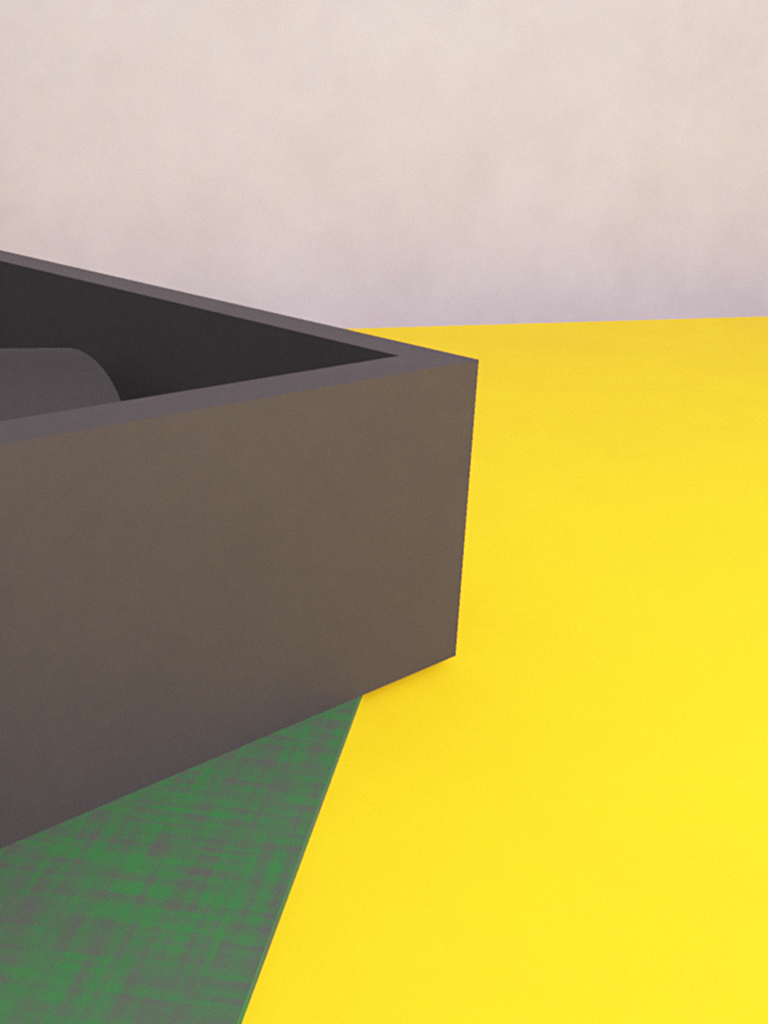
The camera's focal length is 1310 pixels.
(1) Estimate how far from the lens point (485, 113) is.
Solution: 83.5 cm or so.
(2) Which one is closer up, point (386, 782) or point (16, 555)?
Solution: It looks like point (16, 555) is nearer.
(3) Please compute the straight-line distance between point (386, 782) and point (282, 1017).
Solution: About 7.5 cm apart.
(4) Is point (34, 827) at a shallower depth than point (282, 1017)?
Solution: Nope
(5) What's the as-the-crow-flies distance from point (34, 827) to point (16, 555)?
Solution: Straight line: 5.4 cm.
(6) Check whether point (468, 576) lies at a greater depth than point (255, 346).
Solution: Yep
